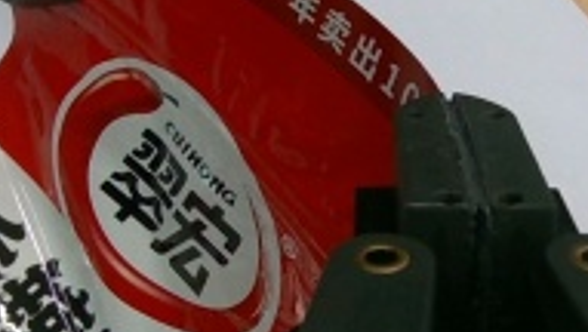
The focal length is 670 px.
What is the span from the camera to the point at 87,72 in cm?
19.3

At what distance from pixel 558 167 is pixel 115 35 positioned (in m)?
0.243

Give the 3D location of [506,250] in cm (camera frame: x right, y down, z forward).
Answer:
(2.5, 1.0, 7.7)

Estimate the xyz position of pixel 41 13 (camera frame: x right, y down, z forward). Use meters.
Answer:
(-0.067, -0.042, 0.189)

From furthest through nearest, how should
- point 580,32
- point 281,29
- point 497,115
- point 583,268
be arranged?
point 580,32 > point 281,29 > point 497,115 > point 583,268

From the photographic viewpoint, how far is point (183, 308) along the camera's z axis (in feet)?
0.683

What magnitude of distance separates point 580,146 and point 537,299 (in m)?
0.307

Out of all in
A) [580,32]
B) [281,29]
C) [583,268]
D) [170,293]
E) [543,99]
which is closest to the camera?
[583,268]

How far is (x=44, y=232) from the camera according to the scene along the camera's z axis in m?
0.221

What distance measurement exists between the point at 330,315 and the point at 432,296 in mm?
10

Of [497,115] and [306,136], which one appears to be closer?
[497,115]

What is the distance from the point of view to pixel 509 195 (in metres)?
0.079

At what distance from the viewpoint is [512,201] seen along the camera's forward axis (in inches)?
3.11

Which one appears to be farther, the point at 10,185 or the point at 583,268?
the point at 10,185

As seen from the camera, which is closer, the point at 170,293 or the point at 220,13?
the point at 220,13

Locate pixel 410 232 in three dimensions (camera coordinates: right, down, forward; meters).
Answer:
(0.014, 0.008, 0.079)

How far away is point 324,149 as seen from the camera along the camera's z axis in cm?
14.8

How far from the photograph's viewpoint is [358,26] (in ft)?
0.382

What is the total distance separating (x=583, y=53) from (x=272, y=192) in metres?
0.298

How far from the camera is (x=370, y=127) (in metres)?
0.131

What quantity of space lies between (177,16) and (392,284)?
4.37 inches

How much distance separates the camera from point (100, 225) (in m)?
0.215

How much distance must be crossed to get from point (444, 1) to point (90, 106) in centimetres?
24.4
